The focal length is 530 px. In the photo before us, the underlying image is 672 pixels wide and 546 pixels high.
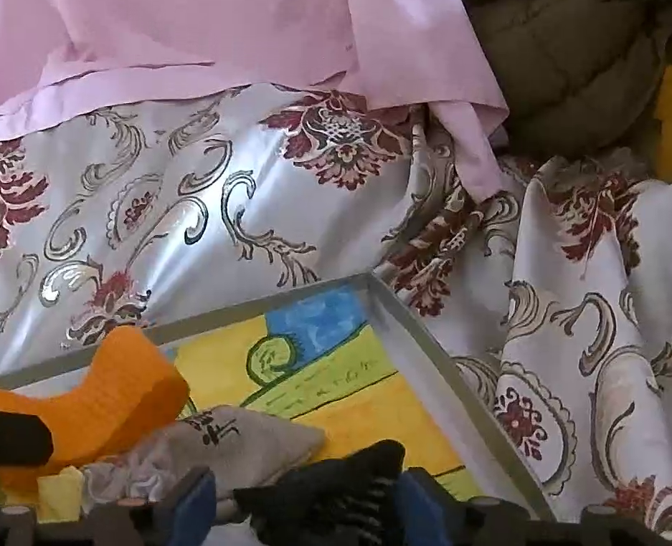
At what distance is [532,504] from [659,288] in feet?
0.51

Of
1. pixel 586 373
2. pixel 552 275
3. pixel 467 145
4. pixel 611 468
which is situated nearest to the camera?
pixel 611 468

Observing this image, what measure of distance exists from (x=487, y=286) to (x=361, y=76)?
258 millimetres

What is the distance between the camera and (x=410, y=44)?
1.575 ft

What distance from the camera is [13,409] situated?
16.6 centimetres

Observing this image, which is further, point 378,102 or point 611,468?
point 378,102

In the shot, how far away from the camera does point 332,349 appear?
1.151ft

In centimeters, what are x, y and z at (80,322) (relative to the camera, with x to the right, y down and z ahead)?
(-18.8, 3.2, 36.2)

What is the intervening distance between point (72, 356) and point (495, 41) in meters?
0.46

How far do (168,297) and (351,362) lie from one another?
14.2cm

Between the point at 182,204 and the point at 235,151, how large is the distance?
0.06 meters

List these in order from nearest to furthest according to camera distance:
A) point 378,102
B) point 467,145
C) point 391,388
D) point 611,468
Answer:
point 611,468, point 391,388, point 467,145, point 378,102

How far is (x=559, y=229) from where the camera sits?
38.3 centimetres

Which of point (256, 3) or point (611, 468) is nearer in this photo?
point (611, 468)

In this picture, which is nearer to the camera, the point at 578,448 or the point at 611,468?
the point at 611,468

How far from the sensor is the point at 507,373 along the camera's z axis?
283mm

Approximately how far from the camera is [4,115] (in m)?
0.56

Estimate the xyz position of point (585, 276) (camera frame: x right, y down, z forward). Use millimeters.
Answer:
(156, -2, 308)

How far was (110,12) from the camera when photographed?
693 millimetres

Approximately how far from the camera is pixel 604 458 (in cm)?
20.4

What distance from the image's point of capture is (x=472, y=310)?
397mm

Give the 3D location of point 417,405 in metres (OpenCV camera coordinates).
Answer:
(0.046, 0.074, 0.292)

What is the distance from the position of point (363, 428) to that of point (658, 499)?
0.16 meters
